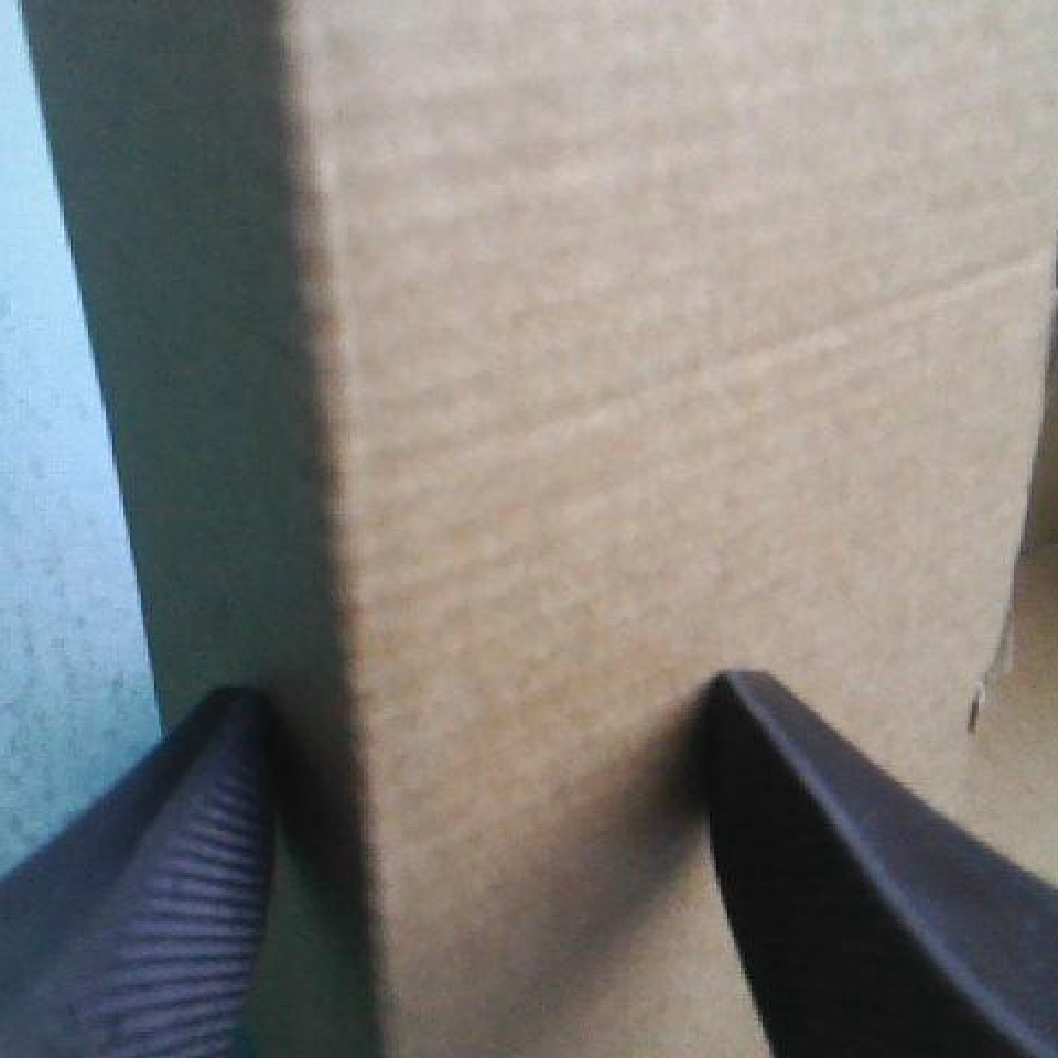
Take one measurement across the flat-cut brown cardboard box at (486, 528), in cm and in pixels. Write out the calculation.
Physical span ~ 12.0 cm
Edge pixels: (131, 528), (1021, 528)
Apparent span = 1021 - 131 = 890 px
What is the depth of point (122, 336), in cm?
12.6
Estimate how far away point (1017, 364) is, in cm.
14.0
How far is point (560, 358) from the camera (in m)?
0.092
